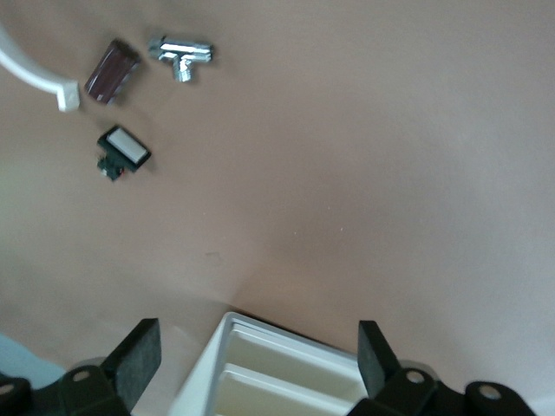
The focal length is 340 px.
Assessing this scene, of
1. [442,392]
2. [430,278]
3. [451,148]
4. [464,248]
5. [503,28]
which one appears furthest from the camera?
[430,278]

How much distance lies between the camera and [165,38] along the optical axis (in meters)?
0.317

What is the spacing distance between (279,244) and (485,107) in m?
0.280

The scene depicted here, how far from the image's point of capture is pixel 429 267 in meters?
0.449

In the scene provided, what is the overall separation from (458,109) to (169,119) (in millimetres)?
304

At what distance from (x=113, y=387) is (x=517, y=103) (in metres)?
0.395

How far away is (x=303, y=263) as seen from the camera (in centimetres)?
46.7

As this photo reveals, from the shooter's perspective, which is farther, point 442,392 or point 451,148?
point 451,148

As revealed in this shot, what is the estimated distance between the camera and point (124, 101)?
0.367 m

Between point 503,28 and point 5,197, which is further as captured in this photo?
point 5,197

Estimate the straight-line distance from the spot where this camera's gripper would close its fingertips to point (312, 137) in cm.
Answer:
25.3

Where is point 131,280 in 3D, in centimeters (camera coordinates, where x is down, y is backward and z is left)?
(10.8, -52.5, 23.3)

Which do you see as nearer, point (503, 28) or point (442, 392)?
point (442, 392)

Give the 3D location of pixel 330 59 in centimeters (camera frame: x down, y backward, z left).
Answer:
(-14.7, -32.3, -4.9)

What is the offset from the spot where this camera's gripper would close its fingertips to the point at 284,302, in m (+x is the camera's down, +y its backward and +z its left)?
(0.076, -0.350, -0.016)

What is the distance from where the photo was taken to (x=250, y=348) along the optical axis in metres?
0.529

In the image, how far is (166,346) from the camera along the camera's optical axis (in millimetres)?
612

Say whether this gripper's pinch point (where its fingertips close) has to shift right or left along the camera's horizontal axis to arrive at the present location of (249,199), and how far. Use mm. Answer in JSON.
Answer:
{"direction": "left", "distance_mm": 28}

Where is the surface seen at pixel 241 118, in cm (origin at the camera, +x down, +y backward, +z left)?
(-10.1, -36.4, 4.2)

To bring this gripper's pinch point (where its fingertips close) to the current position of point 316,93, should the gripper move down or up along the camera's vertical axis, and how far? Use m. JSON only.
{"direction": "up", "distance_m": 0.183}

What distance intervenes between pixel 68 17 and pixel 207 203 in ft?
0.774

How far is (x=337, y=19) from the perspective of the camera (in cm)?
30.4

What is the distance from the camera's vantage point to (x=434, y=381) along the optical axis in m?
0.102

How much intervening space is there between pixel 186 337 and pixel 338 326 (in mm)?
268

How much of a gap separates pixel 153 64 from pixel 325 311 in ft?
1.324

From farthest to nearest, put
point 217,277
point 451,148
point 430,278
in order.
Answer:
point 217,277
point 430,278
point 451,148

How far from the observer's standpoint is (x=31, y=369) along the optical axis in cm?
71.5
